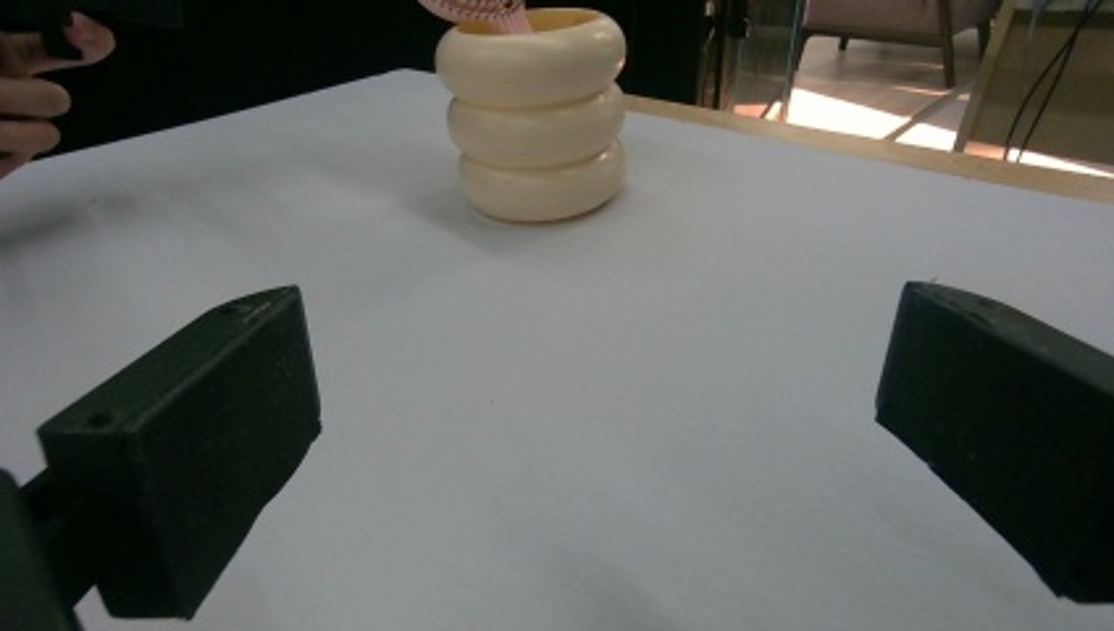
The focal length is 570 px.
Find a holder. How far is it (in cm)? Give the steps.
Position in the image: (534, 111)
Edge pixels: (447, 115), (623, 115)
Size in the image = 623 - 447 = 176 px
True size ≈ 9.7 cm
Distance from the camera = focal length · true size / size in the image = 570 · 9.7 / 176 = 31.4 cm
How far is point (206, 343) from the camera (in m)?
0.070
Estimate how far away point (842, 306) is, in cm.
24.4
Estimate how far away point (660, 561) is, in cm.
15.6
